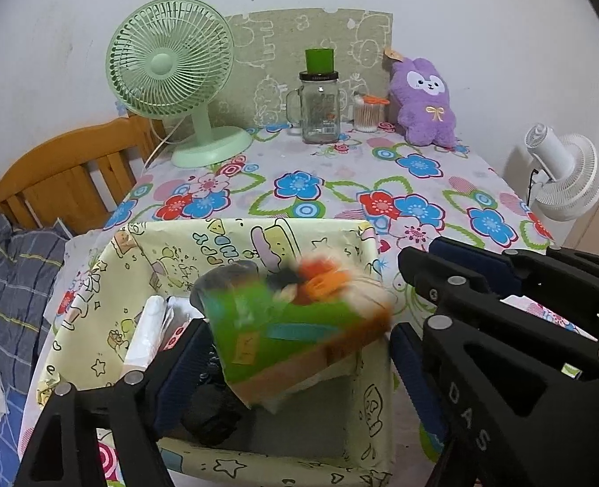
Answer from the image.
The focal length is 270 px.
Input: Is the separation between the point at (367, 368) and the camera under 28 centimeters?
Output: Yes.
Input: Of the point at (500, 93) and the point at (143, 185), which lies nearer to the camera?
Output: The point at (143, 185).
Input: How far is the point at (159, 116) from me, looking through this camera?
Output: 37.8 centimeters.
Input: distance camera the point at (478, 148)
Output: 63.9 centimeters.
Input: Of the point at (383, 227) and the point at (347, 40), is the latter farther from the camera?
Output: Yes.
